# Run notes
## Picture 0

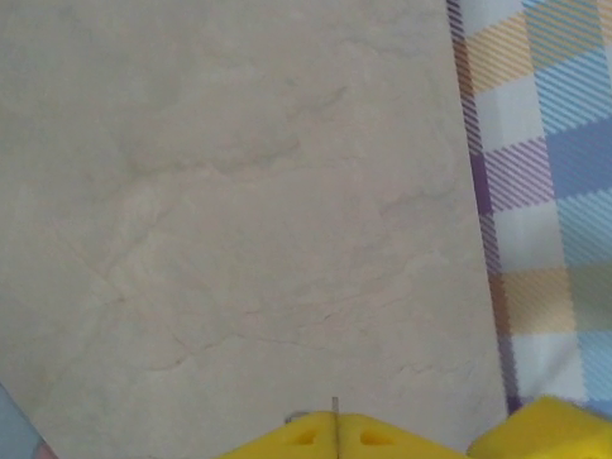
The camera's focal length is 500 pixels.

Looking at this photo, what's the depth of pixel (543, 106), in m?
0.655 metres
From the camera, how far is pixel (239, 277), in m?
0.362 metres
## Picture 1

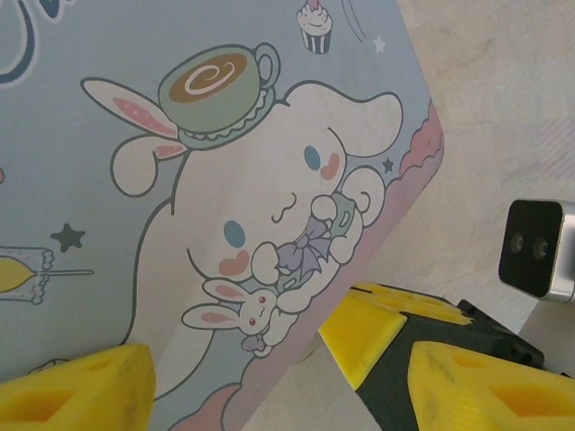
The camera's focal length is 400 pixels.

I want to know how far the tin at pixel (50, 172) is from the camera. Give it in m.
0.078 metres
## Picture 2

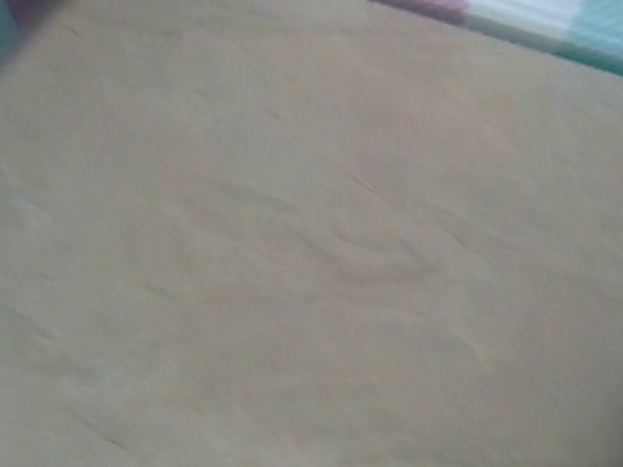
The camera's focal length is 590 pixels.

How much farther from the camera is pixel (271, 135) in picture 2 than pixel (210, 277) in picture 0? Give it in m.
0.064 metres
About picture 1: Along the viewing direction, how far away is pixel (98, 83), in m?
0.081 metres
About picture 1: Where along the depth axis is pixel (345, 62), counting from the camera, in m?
0.121 metres
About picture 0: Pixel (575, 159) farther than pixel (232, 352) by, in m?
0.279 metres
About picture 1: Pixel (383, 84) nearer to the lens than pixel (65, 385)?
No
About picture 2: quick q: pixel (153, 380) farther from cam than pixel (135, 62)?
No
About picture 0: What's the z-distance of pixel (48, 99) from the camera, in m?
0.292 metres
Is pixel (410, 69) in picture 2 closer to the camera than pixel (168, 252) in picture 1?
No
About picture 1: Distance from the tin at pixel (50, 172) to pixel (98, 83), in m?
0.021 metres
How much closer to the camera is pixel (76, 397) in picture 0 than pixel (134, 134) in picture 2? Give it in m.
0.127 metres
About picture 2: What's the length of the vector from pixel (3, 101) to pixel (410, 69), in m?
0.290 metres
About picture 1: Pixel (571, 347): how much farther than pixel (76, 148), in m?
0.072 metres
